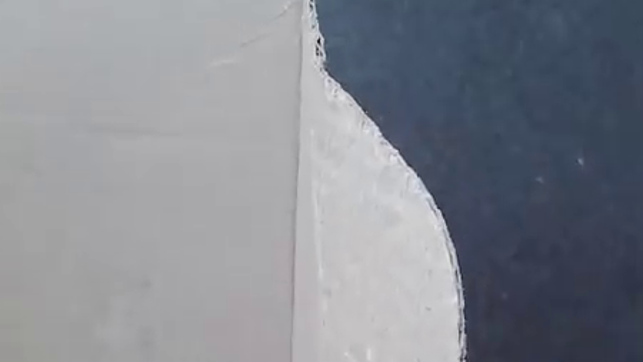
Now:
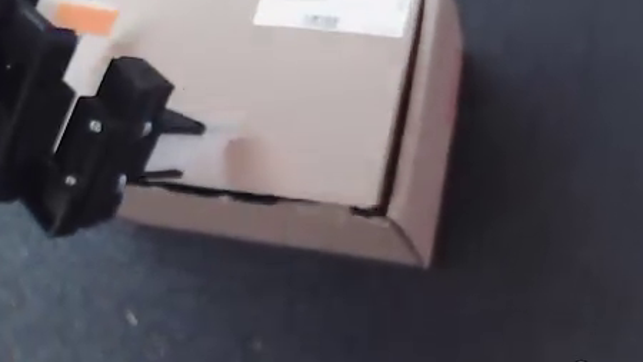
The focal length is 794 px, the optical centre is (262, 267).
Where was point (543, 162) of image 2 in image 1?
out of view
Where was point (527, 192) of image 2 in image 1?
out of view
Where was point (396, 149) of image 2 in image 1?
out of view
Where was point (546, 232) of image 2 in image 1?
out of view
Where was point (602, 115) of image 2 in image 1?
out of view
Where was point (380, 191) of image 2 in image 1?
out of view
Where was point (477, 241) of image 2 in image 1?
out of view
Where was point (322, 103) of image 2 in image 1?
out of view
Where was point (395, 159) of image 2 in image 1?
out of view
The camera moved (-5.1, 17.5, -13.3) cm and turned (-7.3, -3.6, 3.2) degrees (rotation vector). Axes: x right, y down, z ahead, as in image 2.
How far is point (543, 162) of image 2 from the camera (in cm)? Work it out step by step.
Match in image 1: out of view, so can't triangulate
Estimated depth ≈ 37.5 cm
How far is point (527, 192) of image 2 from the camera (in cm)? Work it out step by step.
Match in image 1: out of view, so can't triangulate
Estimated depth ≈ 37.5 cm
